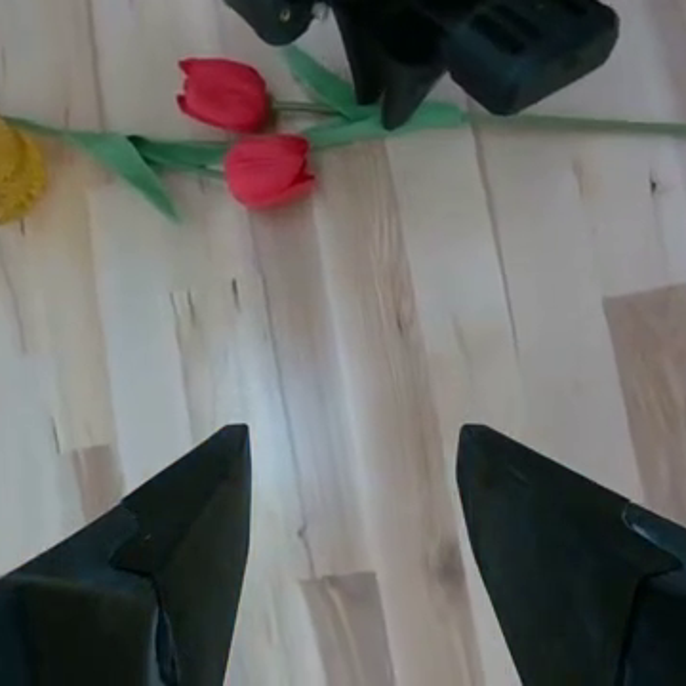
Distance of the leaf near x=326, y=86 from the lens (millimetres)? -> 324
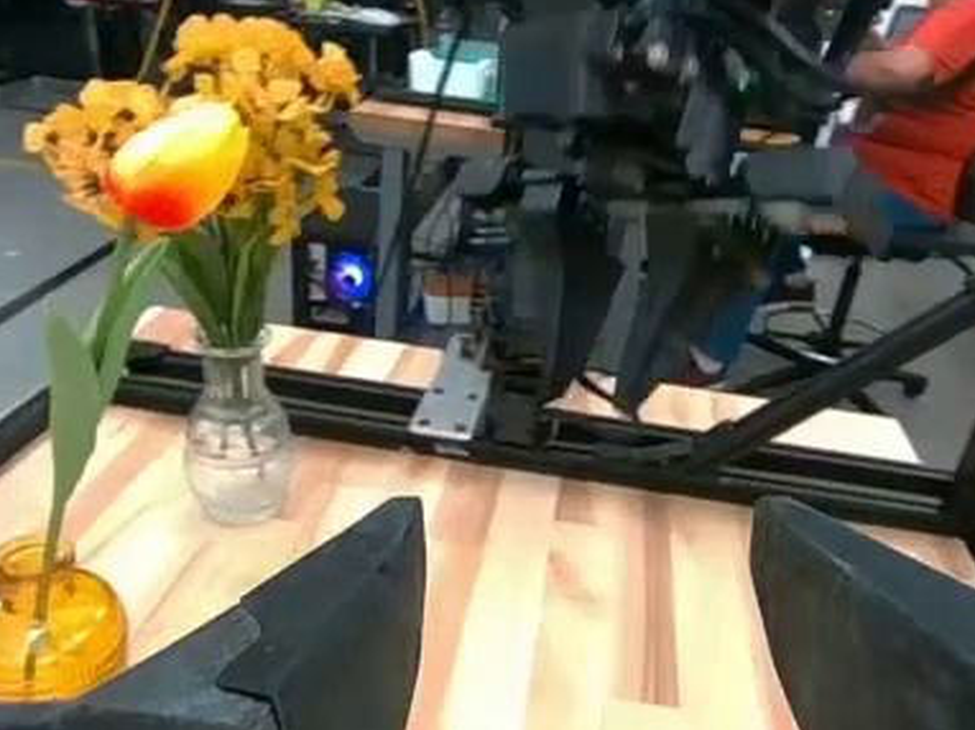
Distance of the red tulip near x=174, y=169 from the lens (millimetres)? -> 261
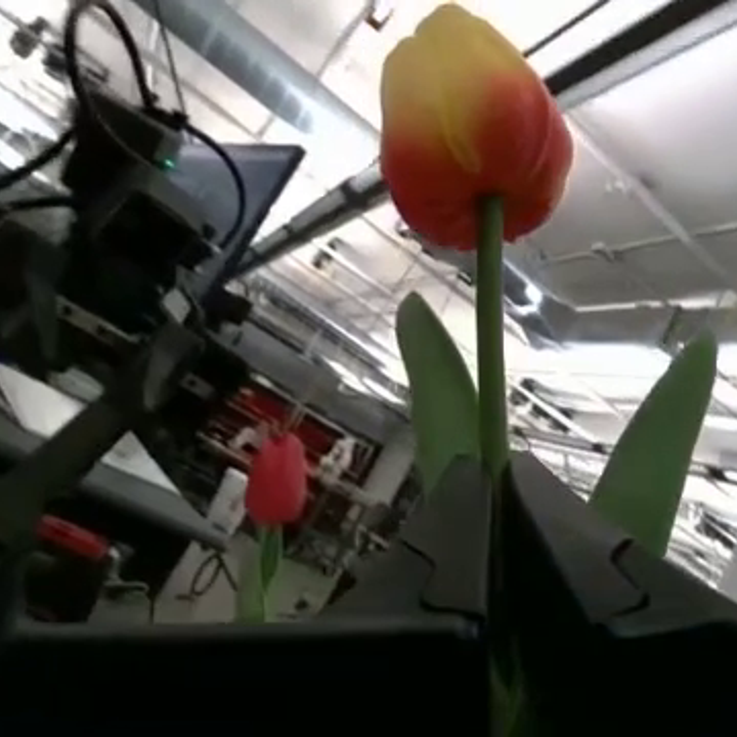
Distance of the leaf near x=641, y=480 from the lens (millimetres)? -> 115
